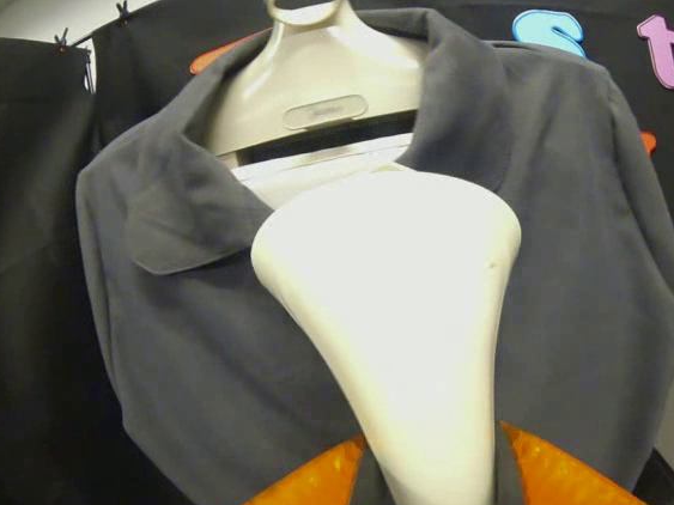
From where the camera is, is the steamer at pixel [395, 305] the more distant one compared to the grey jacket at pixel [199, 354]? no
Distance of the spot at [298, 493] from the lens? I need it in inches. 3.6 inches
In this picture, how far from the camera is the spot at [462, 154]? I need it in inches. 8.1 inches
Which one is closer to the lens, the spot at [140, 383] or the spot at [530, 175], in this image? the spot at [530, 175]
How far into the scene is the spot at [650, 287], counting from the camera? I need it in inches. 8.5 inches
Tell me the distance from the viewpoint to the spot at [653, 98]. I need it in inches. 30.3 inches
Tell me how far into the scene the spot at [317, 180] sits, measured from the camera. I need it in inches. 9.1 inches
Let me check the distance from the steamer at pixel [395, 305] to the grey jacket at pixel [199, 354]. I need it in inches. 7.6 inches
